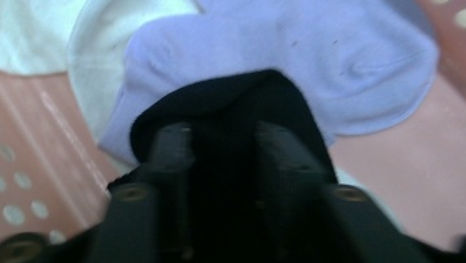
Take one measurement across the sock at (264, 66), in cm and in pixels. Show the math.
Real size ≈ 14.3 cm
Edge pixels: (125, 66), (435, 66)
Apparent size = 435 - 125 = 310 px
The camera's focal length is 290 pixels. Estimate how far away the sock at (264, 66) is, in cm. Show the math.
Depth = focal length · real size / apparent size = 290 · 14.3 / 310 = 13.4 cm
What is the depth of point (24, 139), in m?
0.149
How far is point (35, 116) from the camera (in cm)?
15.2
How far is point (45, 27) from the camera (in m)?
0.155
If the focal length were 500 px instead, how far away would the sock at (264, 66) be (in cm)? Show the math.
Depth = focal length · real size / apparent size = 500 · 14.3 / 310 = 23.1 cm
